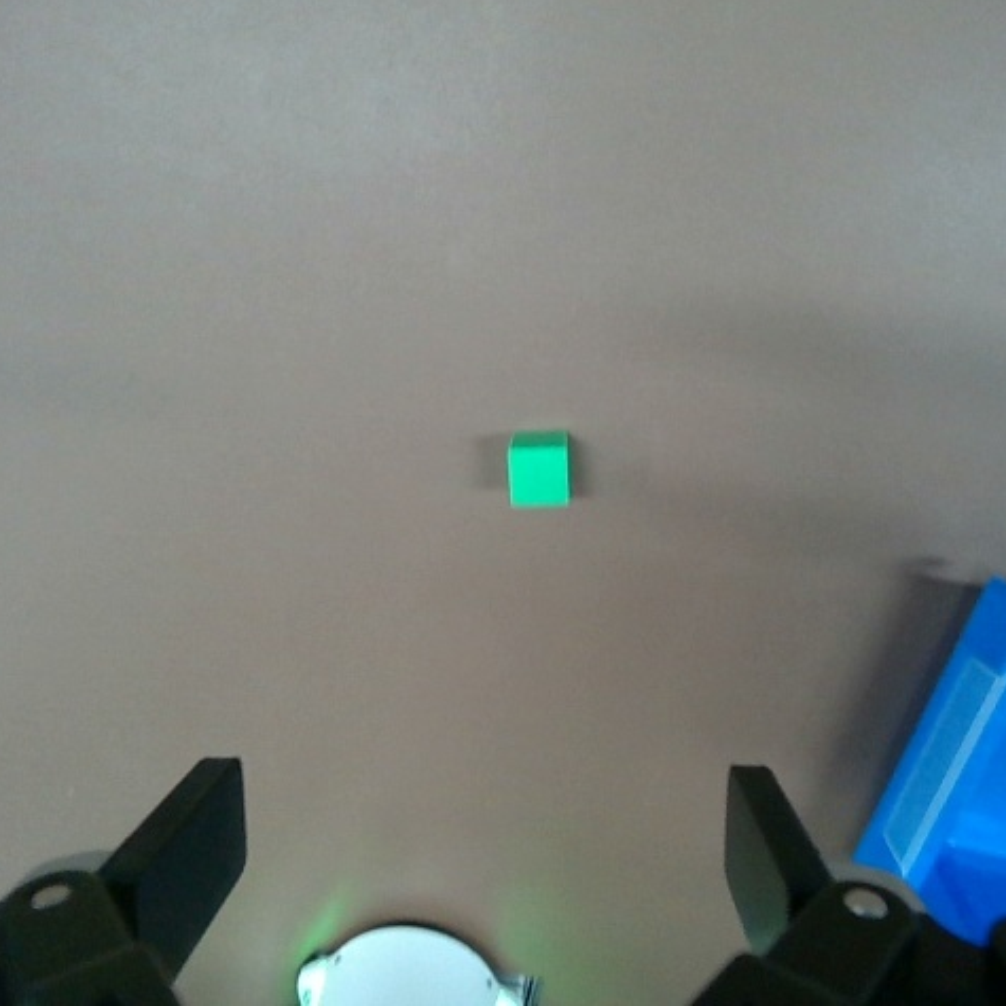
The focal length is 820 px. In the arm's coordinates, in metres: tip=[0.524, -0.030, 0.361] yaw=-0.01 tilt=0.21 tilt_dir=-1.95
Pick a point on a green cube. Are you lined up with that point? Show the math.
Green cube: at (539, 456)
Where the gripper would land: (562, 452)
Offset right in the image ~ -0.015 m
Offset up in the image ~ -0.002 m
Image right, in the arm's axes = (cos(yaw), sin(yaw)) = (cos(-0.01), sin(-0.01)) = (1.000, -0.010)
Image up, in the arm's axes = (-sin(yaw), cos(yaw)) = (0.010, 1.000)
Move = offset right * image right + offset up * image up = -0.015 * (1.000, -0.010) + (-0.002) * (0.010, 1.000) = (-0.015, -0.002) m
Goal = tip + move = (0.524, -0.030) + (-0.015, -0.002) = (0.509, -0.032) m
Distance to move = sqrt((-0.015)**2 + (-0.002)**2) = 0.015 m
Lined up (within 0.02 m)? 0.015 < 0.02, so yes
